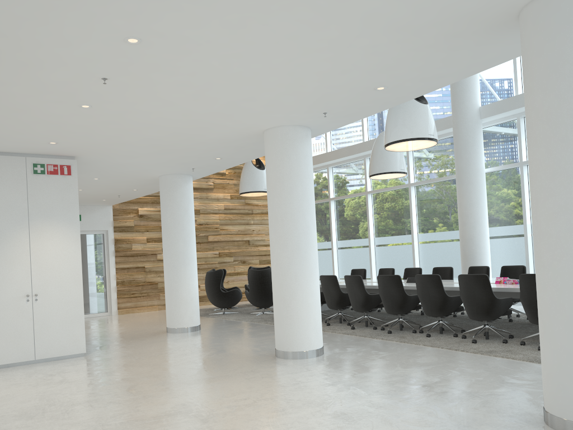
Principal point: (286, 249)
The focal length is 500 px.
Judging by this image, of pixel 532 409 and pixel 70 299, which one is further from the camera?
pixel 70 299

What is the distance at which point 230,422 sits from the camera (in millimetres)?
4141

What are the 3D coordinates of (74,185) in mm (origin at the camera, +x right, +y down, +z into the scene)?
(-3277, -995, 7677)

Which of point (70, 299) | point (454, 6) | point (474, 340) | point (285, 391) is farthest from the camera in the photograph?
point (70, 299)

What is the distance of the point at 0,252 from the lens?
23.3 ft

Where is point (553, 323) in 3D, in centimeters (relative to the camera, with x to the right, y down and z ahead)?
(190, 53, 355)

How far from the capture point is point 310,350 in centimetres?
657

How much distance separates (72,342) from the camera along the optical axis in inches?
298

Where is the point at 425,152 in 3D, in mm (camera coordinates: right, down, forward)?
(3763, -2618, 13427)

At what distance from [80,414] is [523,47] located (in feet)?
16.0

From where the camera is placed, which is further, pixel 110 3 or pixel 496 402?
pixel 496 402

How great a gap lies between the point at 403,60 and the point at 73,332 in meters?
6.07

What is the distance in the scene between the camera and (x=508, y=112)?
36.2 ft

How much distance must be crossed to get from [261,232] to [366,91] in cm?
1155

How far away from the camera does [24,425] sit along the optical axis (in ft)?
14.3

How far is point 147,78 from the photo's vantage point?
466 cm

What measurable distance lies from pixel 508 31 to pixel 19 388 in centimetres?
622

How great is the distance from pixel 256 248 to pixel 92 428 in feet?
41.1

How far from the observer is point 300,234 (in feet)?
21.6

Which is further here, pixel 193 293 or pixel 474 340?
pixel 193 293

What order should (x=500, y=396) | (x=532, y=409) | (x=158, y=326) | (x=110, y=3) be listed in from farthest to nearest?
1. (x=158, y=326)
2. (x=500, y=396)
3. (x=532, y=409)
4. (x=110, y=3)

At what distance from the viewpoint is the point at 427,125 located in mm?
7906

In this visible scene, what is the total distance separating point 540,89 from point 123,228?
12480 mm
